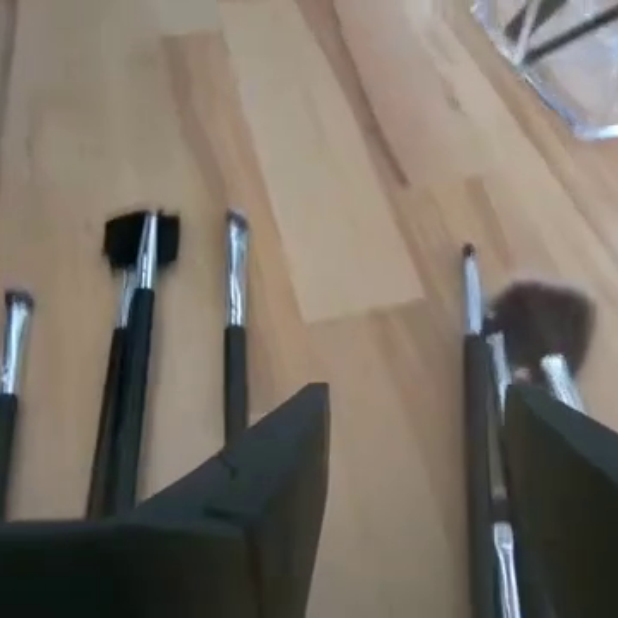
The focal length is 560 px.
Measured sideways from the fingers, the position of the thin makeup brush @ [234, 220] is 2.2 inches to the left.
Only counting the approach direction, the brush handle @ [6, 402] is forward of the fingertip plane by 1.4 inches.
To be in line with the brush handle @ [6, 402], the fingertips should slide 4.3 inches to the left.
